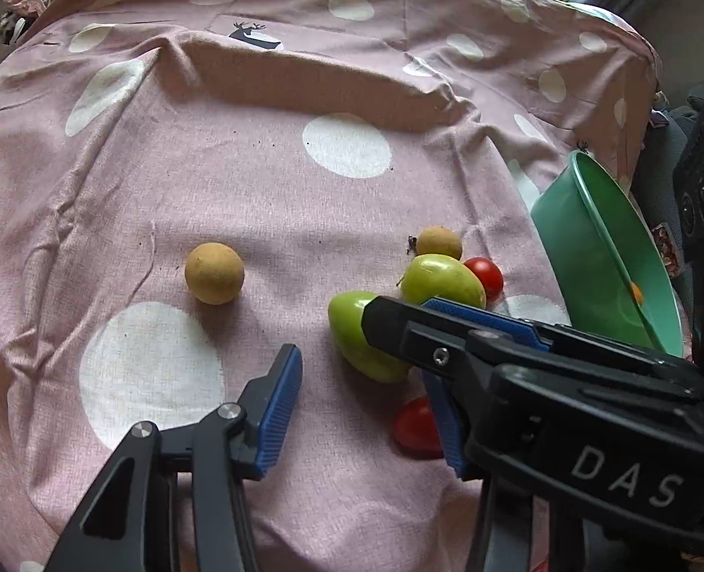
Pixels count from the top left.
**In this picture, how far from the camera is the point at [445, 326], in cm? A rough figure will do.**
Roughly 9 centimetres.

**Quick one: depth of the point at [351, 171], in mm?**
Roughly 192 millimetres from the viewpoint.

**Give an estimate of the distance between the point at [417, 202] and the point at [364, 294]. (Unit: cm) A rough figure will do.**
Estimated: 10 centimetres.

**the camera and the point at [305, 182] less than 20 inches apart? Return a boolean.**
True

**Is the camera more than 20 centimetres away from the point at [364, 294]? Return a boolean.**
False

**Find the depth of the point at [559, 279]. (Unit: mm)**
Roughly 170 millimetres.

